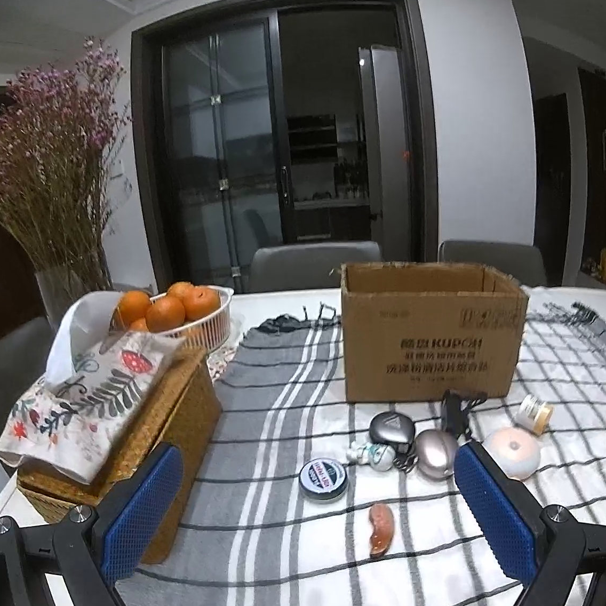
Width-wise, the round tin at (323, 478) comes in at 5 cm.
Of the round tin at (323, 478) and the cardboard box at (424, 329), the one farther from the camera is the cardboard box.
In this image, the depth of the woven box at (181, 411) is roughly 31 cm.
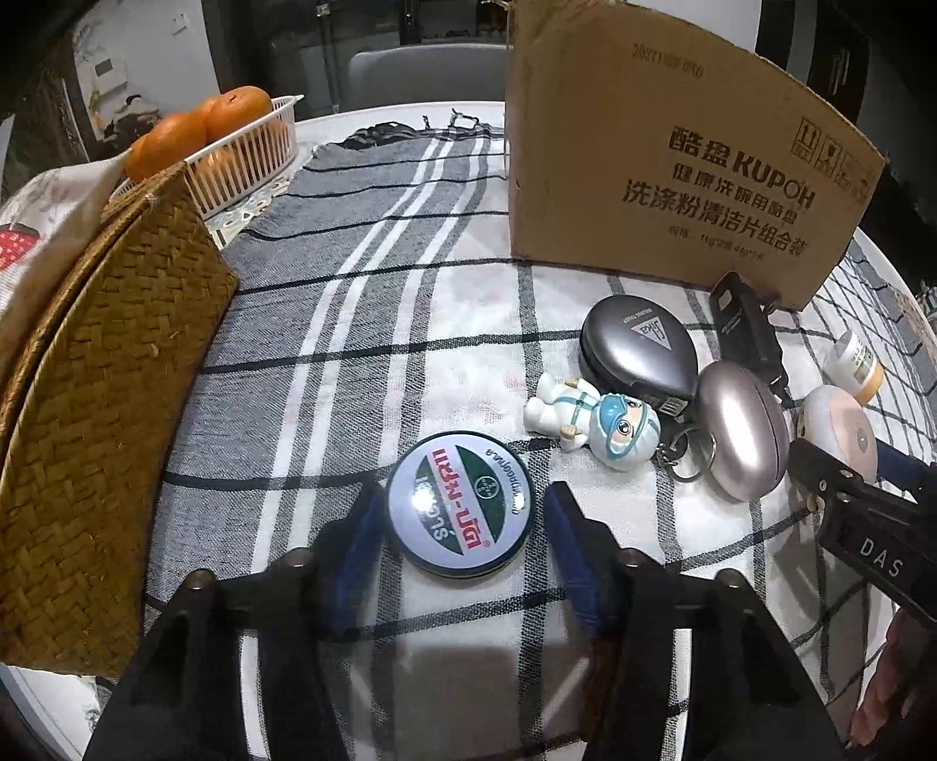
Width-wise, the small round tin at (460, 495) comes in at 4 cm.
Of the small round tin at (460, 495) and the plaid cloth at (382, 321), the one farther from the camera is the plaid cloth.
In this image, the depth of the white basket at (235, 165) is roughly 24 cm.
